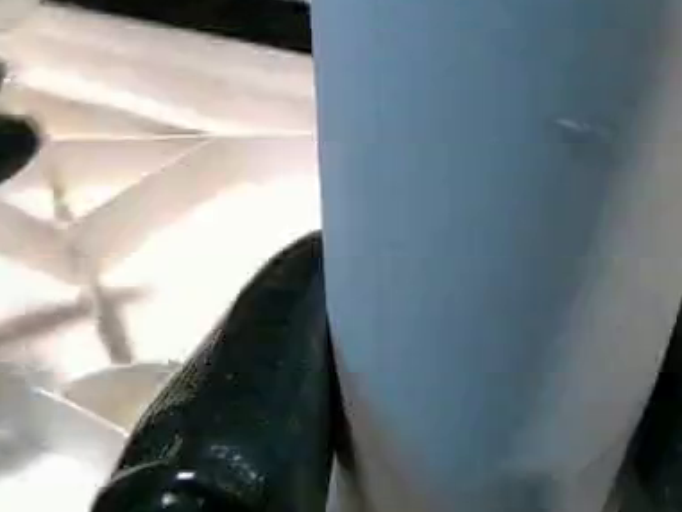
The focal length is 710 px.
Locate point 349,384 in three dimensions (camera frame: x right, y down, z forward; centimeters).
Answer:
(0.1, 1.3, 7.2)

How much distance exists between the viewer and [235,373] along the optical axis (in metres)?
0.065

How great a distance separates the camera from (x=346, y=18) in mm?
53

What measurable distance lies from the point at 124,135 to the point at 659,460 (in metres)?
0.434

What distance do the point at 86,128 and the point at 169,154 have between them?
82 millimetres

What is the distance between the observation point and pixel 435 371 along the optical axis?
64mm

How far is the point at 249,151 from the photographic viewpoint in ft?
1.359

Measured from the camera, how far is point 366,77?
0.053 m

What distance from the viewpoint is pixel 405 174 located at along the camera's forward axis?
2.16 inches

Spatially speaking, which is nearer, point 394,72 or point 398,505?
point 394,72

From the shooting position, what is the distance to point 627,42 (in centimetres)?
4.5

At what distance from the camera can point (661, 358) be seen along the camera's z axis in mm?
70

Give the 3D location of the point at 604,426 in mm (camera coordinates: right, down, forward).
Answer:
(26, 17, 69)

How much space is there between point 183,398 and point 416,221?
26mm

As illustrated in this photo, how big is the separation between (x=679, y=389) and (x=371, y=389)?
0.030 m

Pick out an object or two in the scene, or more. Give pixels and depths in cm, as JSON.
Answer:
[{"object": "leg", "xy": [550, 131], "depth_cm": 4.9}]

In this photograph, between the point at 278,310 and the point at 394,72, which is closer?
the point at 394,72
